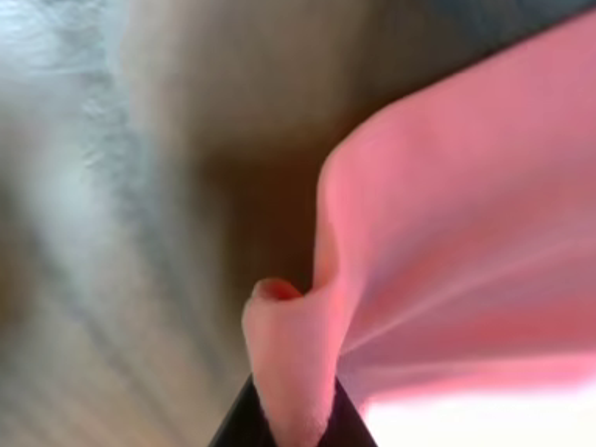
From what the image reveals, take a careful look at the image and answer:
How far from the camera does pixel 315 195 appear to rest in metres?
0.080

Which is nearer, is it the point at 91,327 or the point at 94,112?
the point at 94,112

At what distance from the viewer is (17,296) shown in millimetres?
86

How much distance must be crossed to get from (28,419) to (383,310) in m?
0.075

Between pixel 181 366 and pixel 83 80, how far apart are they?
0.185 feet

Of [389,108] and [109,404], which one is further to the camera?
[109,404]

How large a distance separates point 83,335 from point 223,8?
0.063 meters

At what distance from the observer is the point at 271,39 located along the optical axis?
67 millimetres

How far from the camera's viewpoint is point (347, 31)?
67 millimetres

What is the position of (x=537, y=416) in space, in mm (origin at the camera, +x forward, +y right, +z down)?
(108, 50, 40)

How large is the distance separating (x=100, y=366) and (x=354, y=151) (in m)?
0.063

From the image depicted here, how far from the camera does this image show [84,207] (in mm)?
78

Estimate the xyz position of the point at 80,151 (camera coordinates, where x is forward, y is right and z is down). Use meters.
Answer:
(0.074, -0.032, -0.011)

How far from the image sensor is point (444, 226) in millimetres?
81

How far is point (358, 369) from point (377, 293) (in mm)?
18

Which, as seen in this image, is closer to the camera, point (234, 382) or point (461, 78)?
point (461, 78)

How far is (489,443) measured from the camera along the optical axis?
0.112m

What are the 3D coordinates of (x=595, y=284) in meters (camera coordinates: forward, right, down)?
(0.091, 0.053, 0.011)

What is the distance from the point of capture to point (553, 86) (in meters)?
0.072

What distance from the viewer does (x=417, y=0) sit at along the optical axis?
0.066 meters
